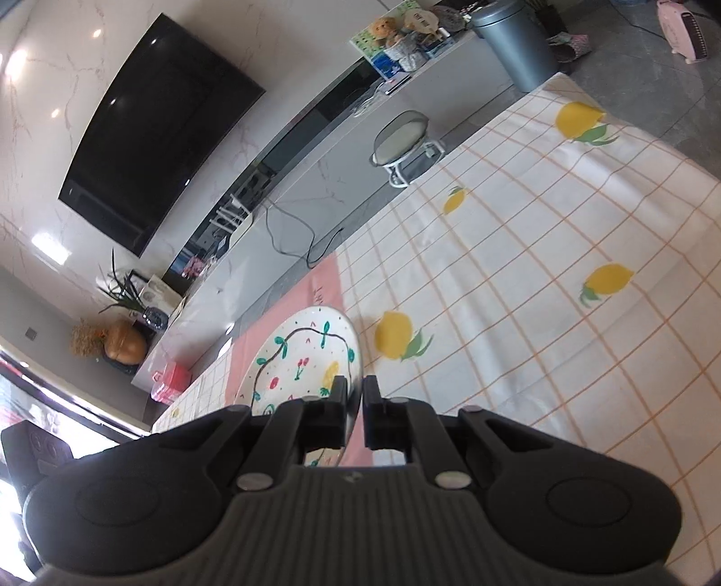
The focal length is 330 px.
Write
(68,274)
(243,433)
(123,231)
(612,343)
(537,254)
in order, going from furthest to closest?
(68,274) > (123,231) > (537,254) > (612,343) > (243,433)

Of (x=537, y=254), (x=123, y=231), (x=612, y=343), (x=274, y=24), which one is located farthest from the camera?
(x=123, y=231)

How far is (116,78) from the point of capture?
1.037m

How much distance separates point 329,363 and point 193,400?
652mm

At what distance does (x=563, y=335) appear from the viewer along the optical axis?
8.78 inches

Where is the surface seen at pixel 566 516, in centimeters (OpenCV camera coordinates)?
(3.6, 3.6, 4.0)

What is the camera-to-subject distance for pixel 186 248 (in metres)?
1.860

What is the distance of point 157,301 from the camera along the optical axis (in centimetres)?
196.6

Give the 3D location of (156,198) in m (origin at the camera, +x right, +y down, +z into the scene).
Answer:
(-1.052, -0.561, 1.511)

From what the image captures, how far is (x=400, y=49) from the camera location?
3.872 ft

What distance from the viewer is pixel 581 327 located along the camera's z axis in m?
0.214

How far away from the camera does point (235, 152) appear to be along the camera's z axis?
1537 millimetres

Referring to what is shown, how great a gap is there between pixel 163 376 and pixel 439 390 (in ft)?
7.117

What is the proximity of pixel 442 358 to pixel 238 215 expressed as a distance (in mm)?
1648

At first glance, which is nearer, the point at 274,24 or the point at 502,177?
the point at 502,177

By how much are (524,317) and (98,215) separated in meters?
2.089

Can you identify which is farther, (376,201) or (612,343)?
(376,201)

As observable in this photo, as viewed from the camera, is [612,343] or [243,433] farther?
[612,343]

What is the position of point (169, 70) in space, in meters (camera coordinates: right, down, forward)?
(-0.851, -1.070, 1.097)

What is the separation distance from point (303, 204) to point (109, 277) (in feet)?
4.818

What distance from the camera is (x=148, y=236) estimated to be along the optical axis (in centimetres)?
164.0

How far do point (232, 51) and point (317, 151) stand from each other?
0.682m

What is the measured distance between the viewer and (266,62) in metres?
1.252
